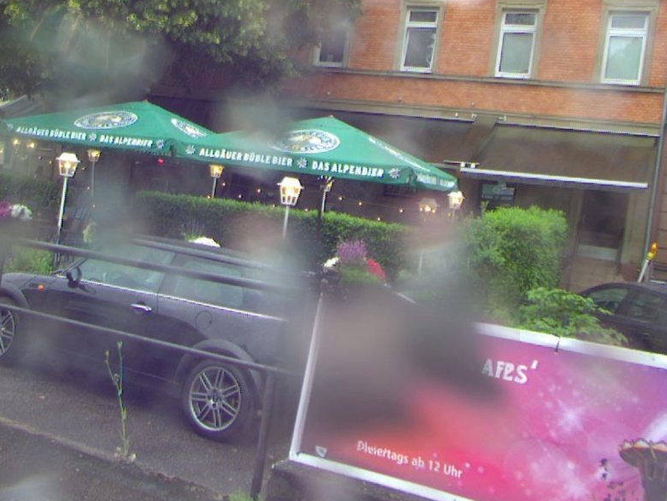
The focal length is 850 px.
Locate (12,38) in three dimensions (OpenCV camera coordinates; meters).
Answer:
(-7.84, -4.99, 19.61)

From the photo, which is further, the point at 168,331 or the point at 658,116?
the point at 658,116

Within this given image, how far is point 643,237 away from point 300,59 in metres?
11.1

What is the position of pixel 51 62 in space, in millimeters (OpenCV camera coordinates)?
(-6299, -4037, 18090)

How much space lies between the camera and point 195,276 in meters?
7.25

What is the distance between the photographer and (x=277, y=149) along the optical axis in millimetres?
13820

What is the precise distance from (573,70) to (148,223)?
12.9 m

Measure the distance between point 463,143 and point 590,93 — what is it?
3734 mm

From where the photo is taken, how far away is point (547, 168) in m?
22.4

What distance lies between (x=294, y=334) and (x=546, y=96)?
19.5 m

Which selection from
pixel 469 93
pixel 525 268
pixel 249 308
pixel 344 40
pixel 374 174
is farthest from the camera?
pixel 344 40

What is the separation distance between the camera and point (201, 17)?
1938cm

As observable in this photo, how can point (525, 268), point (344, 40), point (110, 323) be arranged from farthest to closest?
1. point (344, 40)
2. point (525, 268)
3. point (110, 323)

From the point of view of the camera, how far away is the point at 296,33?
23.7 meters

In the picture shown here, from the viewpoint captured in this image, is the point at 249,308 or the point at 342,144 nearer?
the point at 249,308

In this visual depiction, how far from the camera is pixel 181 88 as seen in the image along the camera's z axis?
1124 inches

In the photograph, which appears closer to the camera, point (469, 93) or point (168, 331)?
point (168, 331)

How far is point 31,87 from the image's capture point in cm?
2455

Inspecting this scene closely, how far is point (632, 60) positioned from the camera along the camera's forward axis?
79.3ft

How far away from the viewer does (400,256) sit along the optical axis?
739 inches

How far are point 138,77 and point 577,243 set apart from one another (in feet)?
42.7

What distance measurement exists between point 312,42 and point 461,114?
5226 millimetres

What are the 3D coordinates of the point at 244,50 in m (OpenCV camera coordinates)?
(-2.09, -4.48, 19.46)
